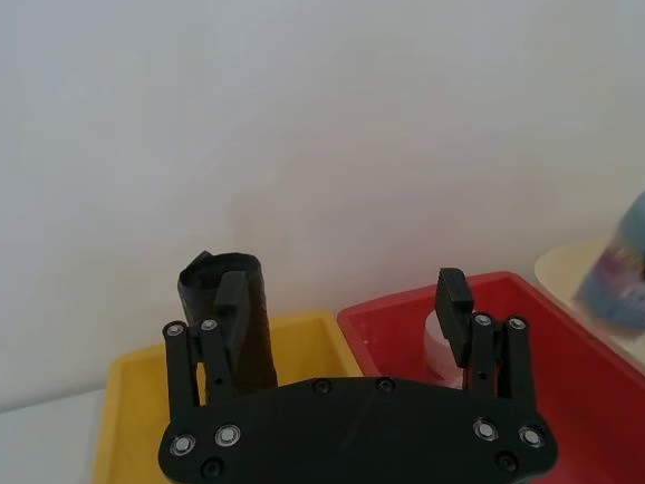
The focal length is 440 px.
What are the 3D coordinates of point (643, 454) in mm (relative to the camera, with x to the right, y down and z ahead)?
(217, 144, 289)

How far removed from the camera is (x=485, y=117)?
403 mm

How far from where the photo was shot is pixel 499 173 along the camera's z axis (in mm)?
434

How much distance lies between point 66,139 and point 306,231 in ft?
0.66

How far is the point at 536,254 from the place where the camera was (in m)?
0.50

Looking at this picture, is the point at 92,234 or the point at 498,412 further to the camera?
the point at 92,234

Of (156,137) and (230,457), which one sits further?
(156,137)

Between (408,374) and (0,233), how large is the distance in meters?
0.36

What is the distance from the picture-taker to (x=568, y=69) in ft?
1.33

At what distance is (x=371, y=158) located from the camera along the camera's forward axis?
39.0cm

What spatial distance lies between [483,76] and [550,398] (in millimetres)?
287

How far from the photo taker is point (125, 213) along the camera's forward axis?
36.0cm

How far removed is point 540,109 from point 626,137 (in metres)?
0.12

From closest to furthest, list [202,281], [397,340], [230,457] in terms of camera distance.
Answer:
[230,457] < [202,281] < [397,340]

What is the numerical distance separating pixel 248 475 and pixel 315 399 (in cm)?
2.4

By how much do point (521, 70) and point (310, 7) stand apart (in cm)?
20.0

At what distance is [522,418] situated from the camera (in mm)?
105

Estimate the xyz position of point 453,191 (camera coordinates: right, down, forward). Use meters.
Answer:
(0.128, -0.049, 0.428)

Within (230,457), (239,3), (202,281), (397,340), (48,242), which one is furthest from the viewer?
(397,340)

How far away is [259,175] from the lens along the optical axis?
37.1cm

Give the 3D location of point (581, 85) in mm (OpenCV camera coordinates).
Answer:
(249, -151, 417)

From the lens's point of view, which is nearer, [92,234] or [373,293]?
[92,234]

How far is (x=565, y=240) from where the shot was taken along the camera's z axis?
0.50m
